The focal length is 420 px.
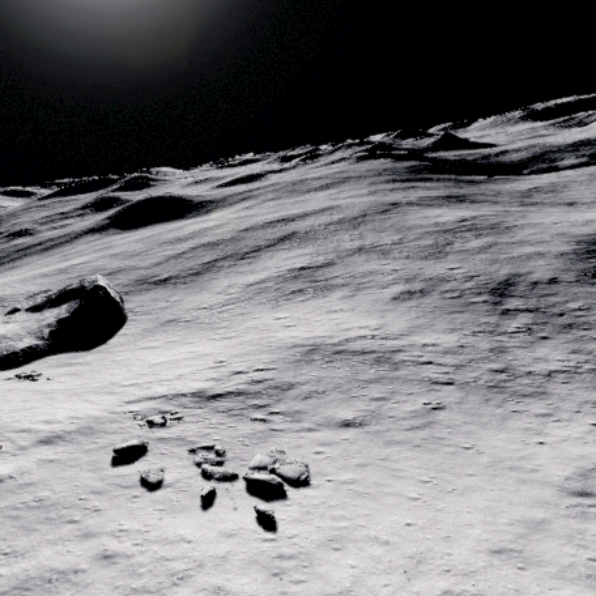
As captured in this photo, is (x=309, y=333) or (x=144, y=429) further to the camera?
(x=309, y=333)

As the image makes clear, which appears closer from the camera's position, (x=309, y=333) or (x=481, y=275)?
(x=309, y=333)

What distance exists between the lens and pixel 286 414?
63.9 feet

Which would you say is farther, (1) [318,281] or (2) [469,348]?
(1) [318,281]

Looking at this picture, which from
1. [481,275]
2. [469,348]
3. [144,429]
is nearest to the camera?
[144,429]

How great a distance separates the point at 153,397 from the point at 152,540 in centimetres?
1155

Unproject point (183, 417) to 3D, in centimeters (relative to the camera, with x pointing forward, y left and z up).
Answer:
(1912, 544, -567)

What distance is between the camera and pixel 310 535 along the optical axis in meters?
11.3

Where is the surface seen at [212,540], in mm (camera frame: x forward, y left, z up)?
(10921, 2331, -6533)

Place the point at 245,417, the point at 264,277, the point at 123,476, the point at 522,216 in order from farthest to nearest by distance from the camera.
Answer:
the point at 522,216
the point at 264,277
the point at 245,417
the point at 123,476

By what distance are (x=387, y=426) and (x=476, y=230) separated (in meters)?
46.4

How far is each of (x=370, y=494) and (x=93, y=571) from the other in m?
8.30

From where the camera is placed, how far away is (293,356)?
1048 inches

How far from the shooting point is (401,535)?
38.4 ft

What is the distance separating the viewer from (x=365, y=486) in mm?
14026

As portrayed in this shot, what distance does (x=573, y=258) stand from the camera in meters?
43.7

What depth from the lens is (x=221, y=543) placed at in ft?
35.6

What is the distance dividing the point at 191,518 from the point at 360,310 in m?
26.6

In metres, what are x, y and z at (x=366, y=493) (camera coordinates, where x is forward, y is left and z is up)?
(13.65, -2.14, -6.31)

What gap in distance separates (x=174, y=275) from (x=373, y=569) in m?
59.9

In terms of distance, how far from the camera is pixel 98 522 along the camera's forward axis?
11.4 m

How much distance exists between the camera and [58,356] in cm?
3427

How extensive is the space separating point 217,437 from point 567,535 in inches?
470
